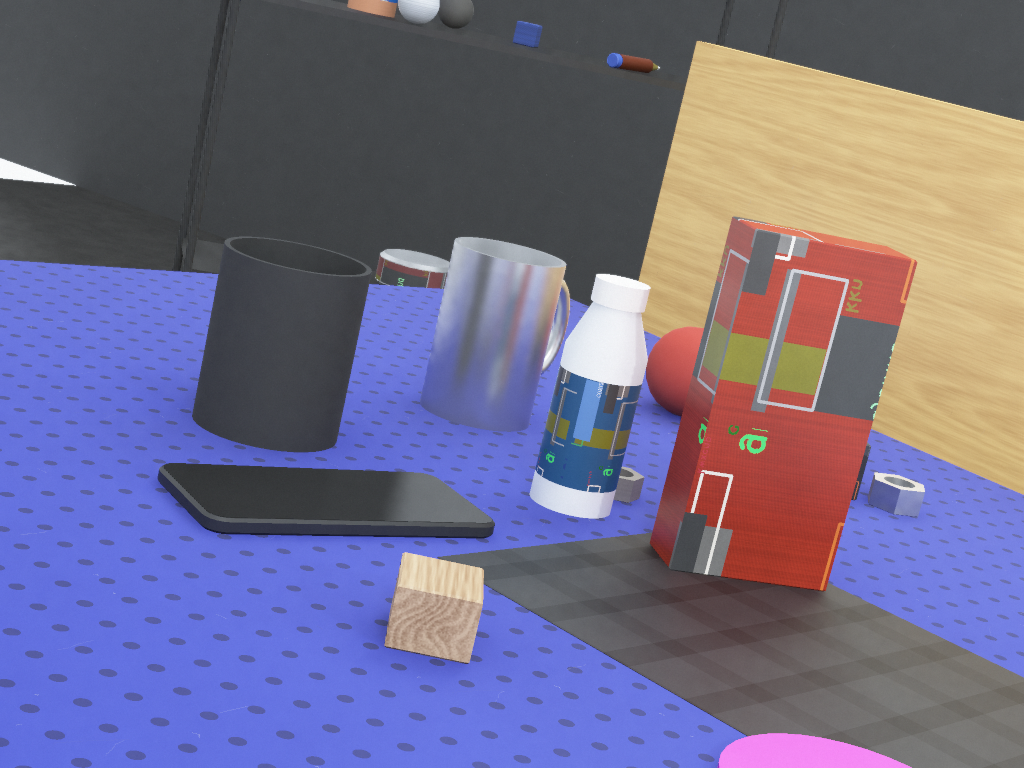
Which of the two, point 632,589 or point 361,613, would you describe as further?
point 632,589

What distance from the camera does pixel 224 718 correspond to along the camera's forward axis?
0.629m

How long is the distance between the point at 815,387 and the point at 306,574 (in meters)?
0.280

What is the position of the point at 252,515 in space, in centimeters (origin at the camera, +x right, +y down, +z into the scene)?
(-12.0, 6.1, 81.9)

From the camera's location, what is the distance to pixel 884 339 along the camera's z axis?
89.3 cm

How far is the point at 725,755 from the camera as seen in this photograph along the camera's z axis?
684 mm

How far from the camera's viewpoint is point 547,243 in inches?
180.16

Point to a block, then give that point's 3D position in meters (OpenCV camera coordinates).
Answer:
(435,608), at (-0.031, 0.092, 0.719)

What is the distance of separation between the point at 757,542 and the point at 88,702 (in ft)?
1.319

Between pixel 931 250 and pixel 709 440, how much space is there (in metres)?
0.605

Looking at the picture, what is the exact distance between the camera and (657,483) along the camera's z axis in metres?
1.061

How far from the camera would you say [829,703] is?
0.773 metres

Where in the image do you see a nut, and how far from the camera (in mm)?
[896,494], 1111 mm

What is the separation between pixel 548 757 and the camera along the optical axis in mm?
657

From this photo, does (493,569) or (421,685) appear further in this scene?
(493,569)

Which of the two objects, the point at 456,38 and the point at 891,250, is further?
the point at 456,38

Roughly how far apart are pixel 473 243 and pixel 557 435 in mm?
211

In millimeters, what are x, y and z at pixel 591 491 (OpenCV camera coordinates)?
(43, 58, 956)

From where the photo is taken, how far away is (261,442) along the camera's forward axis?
0.951m
